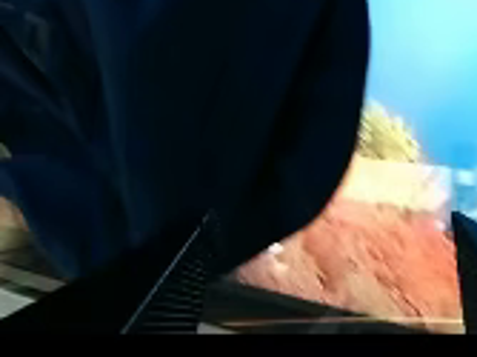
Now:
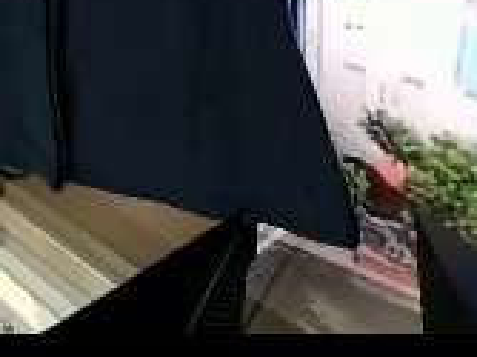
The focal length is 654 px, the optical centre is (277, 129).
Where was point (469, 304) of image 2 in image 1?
on the gripper
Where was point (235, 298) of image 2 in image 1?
on the gripper
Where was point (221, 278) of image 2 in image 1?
on the gripper
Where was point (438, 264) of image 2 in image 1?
on the gripper
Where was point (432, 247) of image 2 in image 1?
on the gripper
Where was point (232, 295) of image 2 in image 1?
on the gripper
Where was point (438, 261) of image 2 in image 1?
on the gripper
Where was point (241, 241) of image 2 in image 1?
on the gripper
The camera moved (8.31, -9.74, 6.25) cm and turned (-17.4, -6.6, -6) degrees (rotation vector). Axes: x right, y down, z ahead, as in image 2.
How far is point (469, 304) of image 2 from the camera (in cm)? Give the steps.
Match in image 1: it moves with the camera, so can't triangulate
Estimated depth ≈ 11.8 cm
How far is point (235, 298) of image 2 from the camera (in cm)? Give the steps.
Match in image 1: it moves with the camera, so can't triangulate
Estimated depth ≈ 14.9 cm
